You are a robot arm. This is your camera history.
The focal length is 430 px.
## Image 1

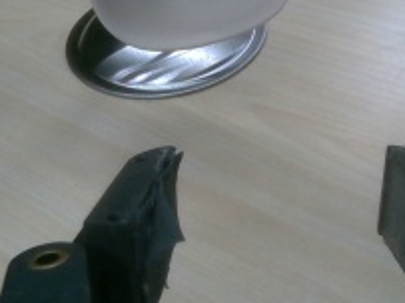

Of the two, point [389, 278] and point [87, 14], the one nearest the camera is point [389, 278].
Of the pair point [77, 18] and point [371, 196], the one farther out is point [77, 18].
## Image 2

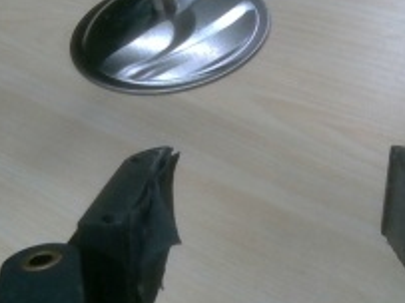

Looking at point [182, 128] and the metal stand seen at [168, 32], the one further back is the metal stand seen at [168, 32].
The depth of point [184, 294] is 199 millimeters.
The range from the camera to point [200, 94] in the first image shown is 285 millimeters.
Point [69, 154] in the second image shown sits 265 millimeters from the camera.
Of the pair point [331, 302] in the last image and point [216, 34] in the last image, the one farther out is point [216, 34] in the last image.
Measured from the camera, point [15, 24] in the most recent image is 366 millimeters away.
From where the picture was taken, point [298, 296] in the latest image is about 190 millimeters away.
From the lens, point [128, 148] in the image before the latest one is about 263 millimeters away.
